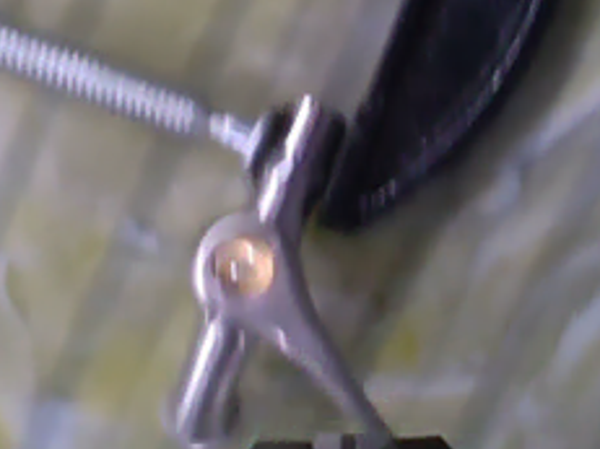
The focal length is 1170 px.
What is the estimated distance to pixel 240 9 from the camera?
345mm

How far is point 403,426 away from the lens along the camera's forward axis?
360 mm

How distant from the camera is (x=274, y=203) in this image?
0.32 meters

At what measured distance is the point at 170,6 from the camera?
347 millimetres

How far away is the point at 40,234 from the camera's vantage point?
1.190ft

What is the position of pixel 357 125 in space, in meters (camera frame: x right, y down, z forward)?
(0.016, -0.028, 0.329)

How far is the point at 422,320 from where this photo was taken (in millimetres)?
353

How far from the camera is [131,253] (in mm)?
360

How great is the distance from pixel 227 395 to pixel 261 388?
0.05 m

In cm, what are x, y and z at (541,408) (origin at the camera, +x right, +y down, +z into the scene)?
(7.3, 5.5, 35.4)

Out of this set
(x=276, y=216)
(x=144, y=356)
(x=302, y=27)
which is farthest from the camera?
(x=144, y=356)

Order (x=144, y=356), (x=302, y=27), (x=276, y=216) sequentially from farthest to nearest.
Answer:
(x=144, y=356), (x=302, y=27), (x=276, y=216)

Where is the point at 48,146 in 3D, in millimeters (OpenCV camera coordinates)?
(-76, -24, 358)

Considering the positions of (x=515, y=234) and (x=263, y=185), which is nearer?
(x=263, y=185)

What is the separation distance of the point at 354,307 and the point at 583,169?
0.261ft

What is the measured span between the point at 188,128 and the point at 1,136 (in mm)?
64

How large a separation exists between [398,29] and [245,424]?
129 millimetres

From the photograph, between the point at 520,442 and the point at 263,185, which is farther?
the point at 520,442

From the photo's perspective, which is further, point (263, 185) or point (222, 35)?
point (222, 35)

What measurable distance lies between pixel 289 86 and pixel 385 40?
3.2cm

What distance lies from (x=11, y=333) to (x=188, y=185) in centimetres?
7.2

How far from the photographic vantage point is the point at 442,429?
359 millimetres

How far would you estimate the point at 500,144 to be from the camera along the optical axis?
34.2 centimetres
